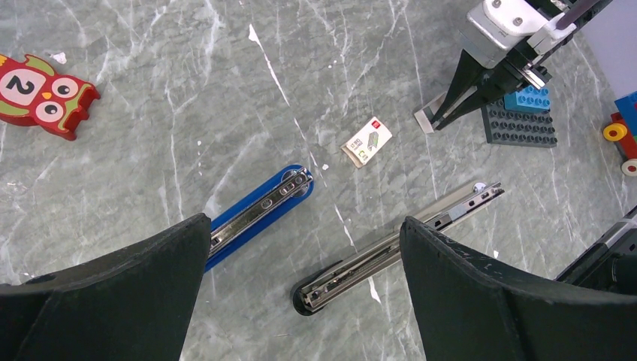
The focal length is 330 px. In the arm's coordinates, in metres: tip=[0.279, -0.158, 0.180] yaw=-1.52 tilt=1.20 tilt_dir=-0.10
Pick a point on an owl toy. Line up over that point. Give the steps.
Owl toy: at (47, 98)
Spot straight below the gripper: (247, 249)
Offset right in the picture: about -0.169 m
Offset up in the picture: about 0.110 m
Picture right, in the arm's axes = (cos(yaw), sin(yaw)) = (cos(-1.52), sin(-1.52)) = (0.051, -0.999)
Picture up, in the arm's axes = (-sin(yaw), cos(yaw)) = (0.999, 0.051)
Move = offset right * picture right + offset up * picture up = -0.169 * (0.051, -0.999) + 0.110 * (0.999, 0.051) = (0.101, 0.174) m
Target = tip + move = (0.279, -0.158) + (0.101, 0.174) = (0.380, 0.016) m
Length of the move = sqrt(0.101^2 + 0.174^2) = 0.201 m
Lined up before moving (within 0.02 m)? 0.201 >= 0.02, so no
